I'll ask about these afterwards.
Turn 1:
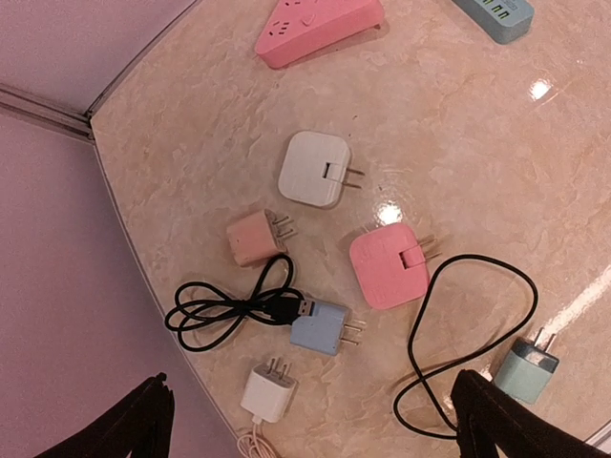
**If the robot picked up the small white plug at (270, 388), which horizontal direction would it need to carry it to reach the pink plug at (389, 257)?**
right

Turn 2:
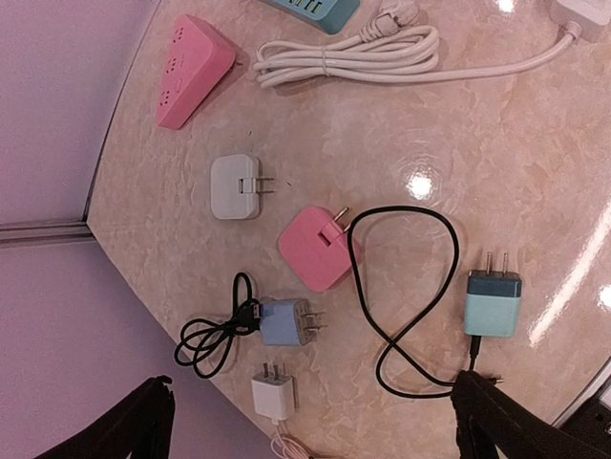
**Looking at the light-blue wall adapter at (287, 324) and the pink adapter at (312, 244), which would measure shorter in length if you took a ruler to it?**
the light-blue wall adapter

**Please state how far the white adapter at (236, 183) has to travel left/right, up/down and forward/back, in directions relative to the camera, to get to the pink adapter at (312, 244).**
right by 75 millimetres; down by 58 millimetres; back by 39 millimetres

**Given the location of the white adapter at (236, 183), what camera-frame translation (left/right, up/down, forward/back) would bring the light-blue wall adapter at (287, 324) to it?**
left by 53 millimetres; up by 131 millimetres; forward by 34 millimetres

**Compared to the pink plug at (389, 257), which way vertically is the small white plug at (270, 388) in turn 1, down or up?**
down

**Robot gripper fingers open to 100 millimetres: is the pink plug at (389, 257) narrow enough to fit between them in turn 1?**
yes

